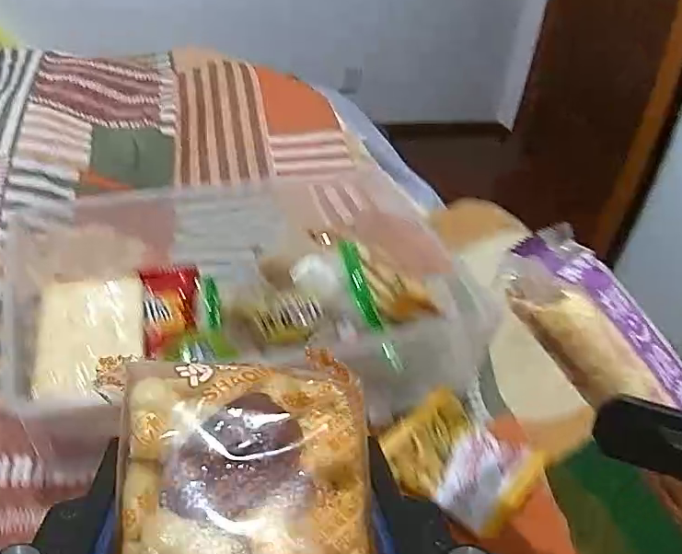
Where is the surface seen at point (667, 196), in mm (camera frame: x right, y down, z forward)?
(838, -210, 1257)

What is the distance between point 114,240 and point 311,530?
0.971 ft

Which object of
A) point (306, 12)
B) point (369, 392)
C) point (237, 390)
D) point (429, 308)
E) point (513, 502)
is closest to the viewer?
point (237, 390)

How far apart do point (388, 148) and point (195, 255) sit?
516mm

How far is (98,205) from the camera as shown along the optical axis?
0.325 metres

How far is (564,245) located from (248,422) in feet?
0.426

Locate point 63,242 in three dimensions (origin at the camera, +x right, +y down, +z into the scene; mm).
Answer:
(-171, -23, 322)

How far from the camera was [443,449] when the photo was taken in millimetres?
288

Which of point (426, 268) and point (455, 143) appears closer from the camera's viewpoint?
point (426, 268)

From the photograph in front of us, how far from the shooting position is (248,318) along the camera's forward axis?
0.311 metres

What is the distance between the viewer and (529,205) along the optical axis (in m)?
2.080

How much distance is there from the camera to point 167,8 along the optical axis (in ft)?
4.750

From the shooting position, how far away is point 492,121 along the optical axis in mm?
2455

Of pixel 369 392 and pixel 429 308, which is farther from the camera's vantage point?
pixel 429 308

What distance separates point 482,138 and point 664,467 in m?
2.472

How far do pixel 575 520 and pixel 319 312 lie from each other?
0.189 metres

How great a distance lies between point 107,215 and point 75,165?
280 mm

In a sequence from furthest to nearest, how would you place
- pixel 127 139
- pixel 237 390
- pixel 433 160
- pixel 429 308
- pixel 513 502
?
pixel 433 160 > pixel 127 139 > pixel 429 308 > pixel 513 502 > pixel 237 390

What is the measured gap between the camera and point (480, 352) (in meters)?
0.325

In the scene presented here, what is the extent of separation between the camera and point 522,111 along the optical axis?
7.635 ft

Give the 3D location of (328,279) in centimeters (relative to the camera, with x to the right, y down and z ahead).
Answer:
(-0.8, 0.1, 33.6)

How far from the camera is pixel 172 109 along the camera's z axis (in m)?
0.704

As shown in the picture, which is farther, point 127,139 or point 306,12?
point 306,12
